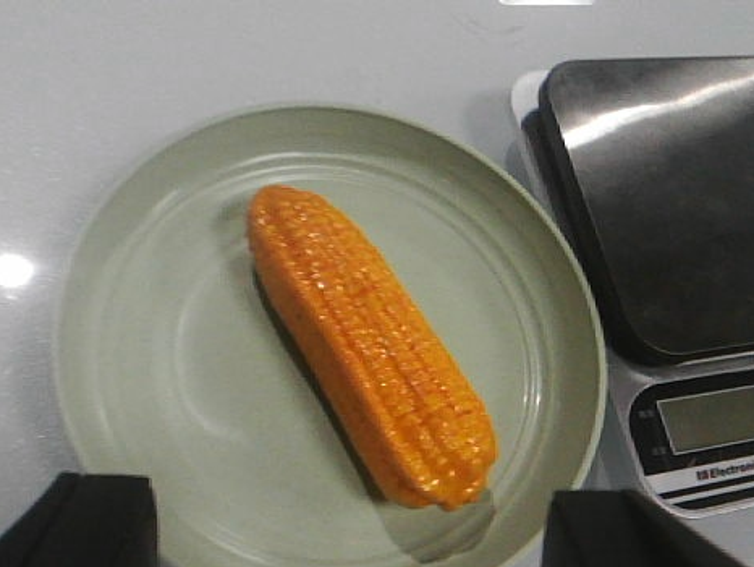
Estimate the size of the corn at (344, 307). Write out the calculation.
Physical size ≈ 13.5 cm
Edges: (268, 186), (467, 503)
Size in the image = √((467 - 268)² + (503 - 186)²) = 374 px
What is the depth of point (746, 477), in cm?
30.0
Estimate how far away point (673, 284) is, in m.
0.310
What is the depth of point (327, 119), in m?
0.321
